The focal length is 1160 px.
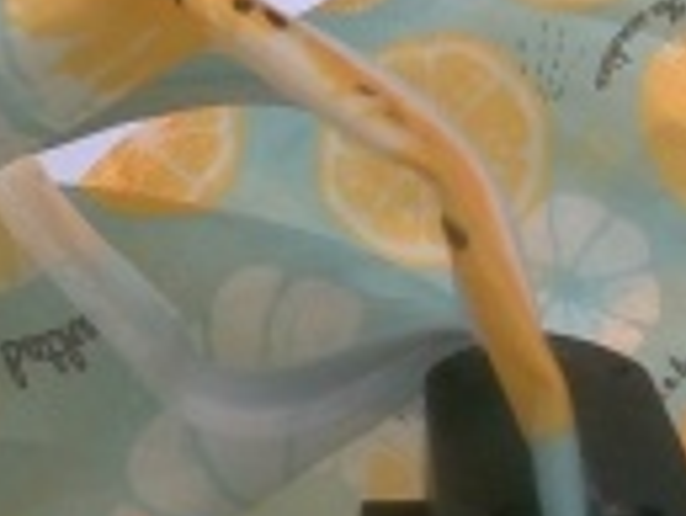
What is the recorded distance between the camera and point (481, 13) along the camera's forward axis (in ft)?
0.864

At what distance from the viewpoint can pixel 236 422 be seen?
0.151m

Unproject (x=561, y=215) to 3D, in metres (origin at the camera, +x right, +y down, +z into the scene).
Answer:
(0.049, -0.009, 0.256)

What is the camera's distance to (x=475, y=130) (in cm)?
26.1

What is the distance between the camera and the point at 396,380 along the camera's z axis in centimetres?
14.3

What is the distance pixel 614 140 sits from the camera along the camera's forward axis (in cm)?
25.2

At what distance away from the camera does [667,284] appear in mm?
248

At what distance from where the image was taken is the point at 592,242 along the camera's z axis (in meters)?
0.253

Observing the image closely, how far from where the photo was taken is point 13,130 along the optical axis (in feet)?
0.345

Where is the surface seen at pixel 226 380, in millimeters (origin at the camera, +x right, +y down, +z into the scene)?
(-15, 16, 152)

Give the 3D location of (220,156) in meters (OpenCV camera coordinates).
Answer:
(-0.028, -0.023, 0.275)

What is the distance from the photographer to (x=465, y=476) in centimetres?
8.7
